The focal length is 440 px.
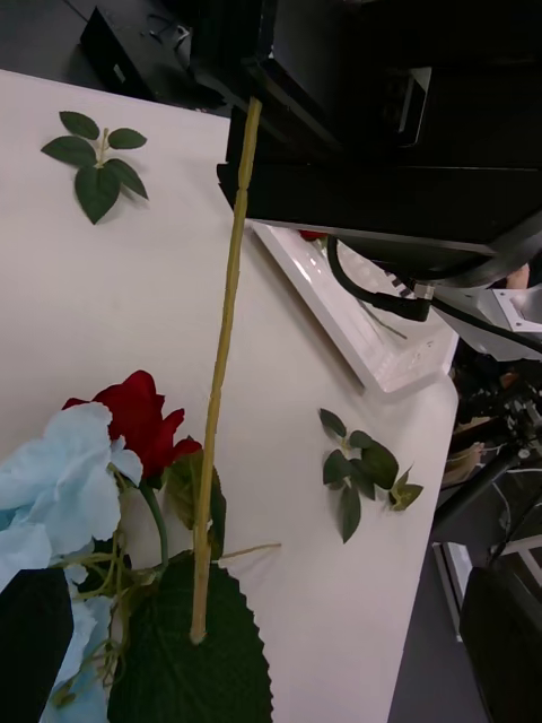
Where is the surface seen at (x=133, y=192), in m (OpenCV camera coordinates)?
(-0.154, -0.194, 0.505)

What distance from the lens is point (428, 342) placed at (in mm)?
762

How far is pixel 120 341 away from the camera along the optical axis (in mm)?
388

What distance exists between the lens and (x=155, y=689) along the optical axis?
20.0 centimetres

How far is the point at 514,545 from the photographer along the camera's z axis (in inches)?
90.93

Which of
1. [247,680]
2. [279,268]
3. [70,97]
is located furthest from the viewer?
[279,268]

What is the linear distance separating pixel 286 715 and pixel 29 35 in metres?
2.425

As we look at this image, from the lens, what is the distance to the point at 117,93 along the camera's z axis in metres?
2.006

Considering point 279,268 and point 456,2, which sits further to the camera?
point 279,268

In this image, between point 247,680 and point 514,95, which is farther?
point 247,680

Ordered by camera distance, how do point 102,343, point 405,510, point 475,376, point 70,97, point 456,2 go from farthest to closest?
1. point 475,376
2. point 405,510
3. point 70,97
4. point 102,343
5. point 456,2

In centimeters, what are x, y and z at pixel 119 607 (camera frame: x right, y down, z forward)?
(-7.9, 13.0, 23.2)

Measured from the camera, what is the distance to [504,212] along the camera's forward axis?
112 millimetres

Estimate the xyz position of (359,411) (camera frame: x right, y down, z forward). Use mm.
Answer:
(129, 71, 628)

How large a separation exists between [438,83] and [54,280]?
0.336 meters

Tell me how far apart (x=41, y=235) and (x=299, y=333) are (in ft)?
1.125

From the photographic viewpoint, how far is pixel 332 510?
48.3 cm

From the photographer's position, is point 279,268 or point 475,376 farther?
point 475,376

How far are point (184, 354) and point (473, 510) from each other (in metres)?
2.560

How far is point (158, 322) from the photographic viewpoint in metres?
0.434

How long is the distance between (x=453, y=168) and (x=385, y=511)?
50.5 centimetres

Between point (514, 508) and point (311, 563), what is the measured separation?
301.7 cm

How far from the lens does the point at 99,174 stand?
0.458m
